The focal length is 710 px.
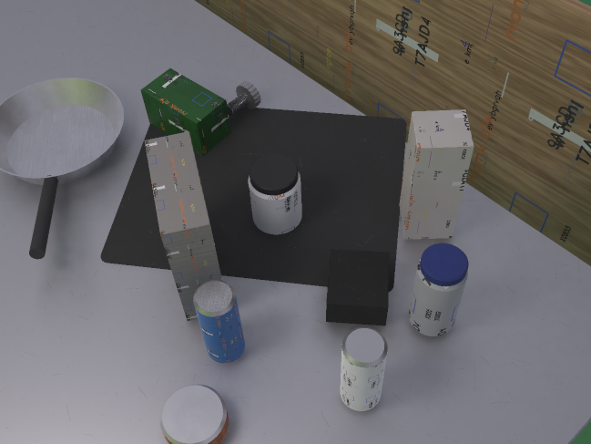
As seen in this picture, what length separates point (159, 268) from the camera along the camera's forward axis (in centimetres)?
106.1

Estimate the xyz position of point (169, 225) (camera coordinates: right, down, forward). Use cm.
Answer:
(-15.1, 0.4, 84.8)

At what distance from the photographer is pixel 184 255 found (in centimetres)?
88.3

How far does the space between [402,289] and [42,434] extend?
0.53 meters

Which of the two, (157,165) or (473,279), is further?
(473,279)

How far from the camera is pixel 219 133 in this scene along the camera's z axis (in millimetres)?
1201

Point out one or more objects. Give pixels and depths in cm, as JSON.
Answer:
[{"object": "box", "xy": [182, 215], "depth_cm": 85.7}, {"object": "can", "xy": [194, 419], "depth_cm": 87.6}, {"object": "jar", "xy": [275, 193], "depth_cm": 101.3}]

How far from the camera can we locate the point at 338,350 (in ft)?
3.17

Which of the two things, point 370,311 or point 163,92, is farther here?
point 163,92

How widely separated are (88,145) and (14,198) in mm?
154

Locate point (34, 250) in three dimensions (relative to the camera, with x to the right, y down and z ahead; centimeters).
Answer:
(-37.2, 4.0, 100.0)

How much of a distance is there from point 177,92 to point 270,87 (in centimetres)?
19.3

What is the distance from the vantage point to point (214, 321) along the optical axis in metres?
0.87

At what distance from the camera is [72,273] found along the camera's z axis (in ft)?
3.48

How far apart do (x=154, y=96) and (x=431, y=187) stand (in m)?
0.49

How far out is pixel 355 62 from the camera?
1.68 m

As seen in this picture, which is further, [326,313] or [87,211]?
[87,211]

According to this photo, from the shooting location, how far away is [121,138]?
4.048ft
